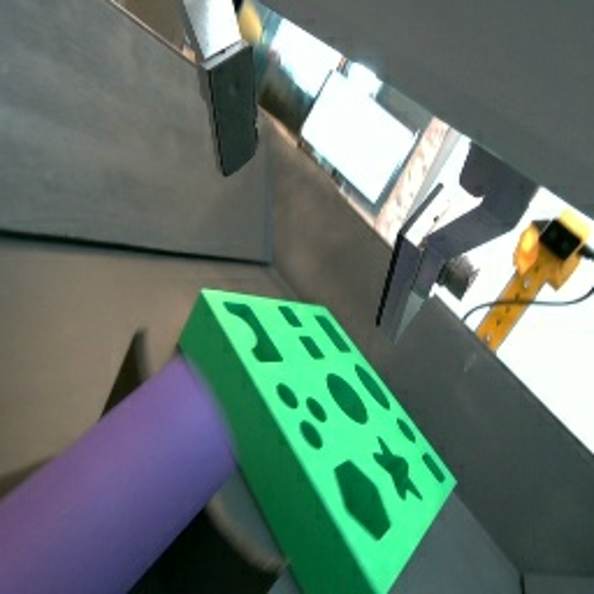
Q1. Of the surface at (212, 22) and the surface at (384, 256), which one is farther from the camera? Return JSON.
A1. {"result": "surface at (384, 256)"}

Q2. Which is farther out, the surface at (444, 490) or the surface at (390, 163)? Return JSON.
A2. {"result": "surface at (390, 163)"}

Q3. What's nearer the camera in this picture, the surface at (323, 520) or the surface at (138, 548)? Return JSON.
A3. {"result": "surface at (138, 548)"}

